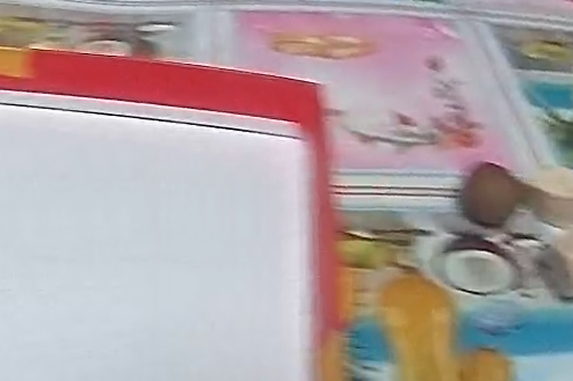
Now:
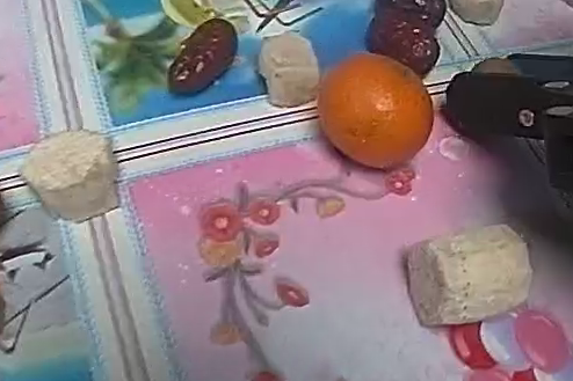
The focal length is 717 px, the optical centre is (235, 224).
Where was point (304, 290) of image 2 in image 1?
out of view
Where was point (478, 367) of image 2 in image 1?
out of view
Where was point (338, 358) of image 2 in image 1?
out of view
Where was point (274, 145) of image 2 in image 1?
out of view
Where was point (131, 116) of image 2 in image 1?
out of view
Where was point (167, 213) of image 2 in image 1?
out of view
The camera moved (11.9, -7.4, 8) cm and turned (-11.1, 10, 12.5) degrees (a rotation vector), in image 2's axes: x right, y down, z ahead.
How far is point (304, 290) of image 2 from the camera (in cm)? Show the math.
Match in image 1: out of view, so can't triangulate
Depth ≈ 19.2 cm
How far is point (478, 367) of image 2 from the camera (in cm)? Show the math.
Match in image 1: out of view, so can't triangulate
Depth ≈ 18.0 cm
